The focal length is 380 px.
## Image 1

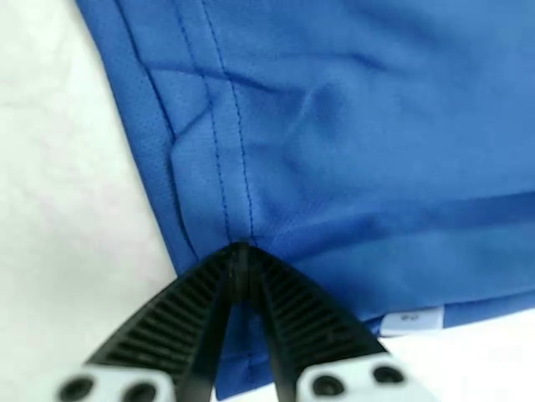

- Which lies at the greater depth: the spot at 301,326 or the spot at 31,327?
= spot at 31,327
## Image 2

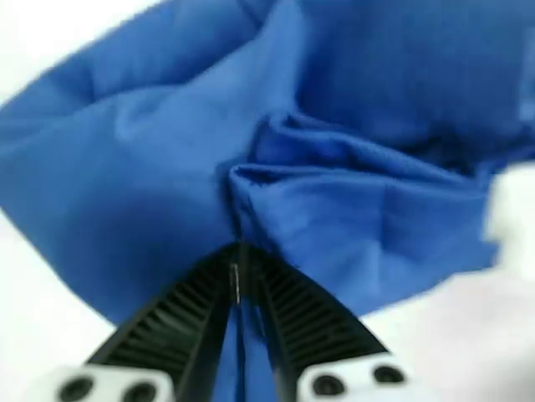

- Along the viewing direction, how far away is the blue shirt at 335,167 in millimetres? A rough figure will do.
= 123
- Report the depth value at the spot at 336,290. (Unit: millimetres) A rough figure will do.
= 134
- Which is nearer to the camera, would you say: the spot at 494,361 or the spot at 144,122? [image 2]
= spot at 144,122
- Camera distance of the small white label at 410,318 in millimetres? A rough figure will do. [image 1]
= 135
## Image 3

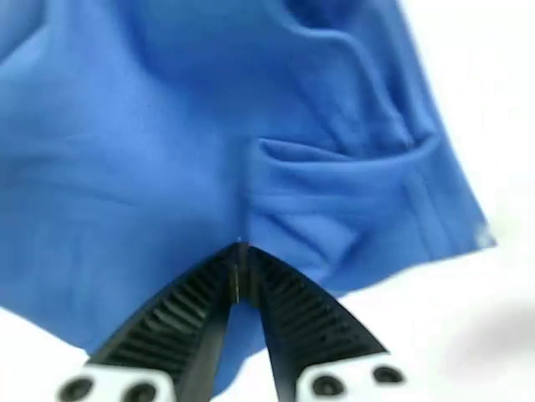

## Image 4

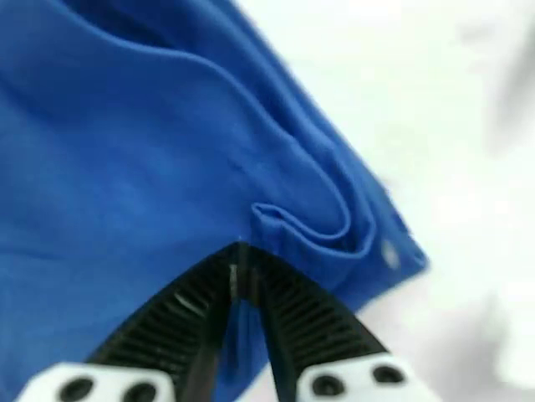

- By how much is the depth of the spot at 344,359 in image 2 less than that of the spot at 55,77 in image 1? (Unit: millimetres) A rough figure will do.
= 34
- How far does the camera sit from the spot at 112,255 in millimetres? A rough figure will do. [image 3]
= 131
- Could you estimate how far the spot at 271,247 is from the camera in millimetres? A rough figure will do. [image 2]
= 129
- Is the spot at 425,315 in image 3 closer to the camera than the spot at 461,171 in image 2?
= no
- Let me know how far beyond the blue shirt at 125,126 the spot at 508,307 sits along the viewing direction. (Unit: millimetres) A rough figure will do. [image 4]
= 30
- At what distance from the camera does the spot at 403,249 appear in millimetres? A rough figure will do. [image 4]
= 133
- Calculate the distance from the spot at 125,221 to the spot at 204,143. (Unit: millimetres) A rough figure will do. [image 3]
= 38
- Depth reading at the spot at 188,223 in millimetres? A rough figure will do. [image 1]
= 124
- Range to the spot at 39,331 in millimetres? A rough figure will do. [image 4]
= 136
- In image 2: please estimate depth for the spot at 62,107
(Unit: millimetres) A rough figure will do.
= 115
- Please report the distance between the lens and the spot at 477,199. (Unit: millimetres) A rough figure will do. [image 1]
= 132
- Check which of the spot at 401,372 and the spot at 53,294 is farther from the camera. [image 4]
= spot at 53,294
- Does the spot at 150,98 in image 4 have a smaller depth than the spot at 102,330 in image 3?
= yes
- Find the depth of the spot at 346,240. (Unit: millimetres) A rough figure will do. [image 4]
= 131
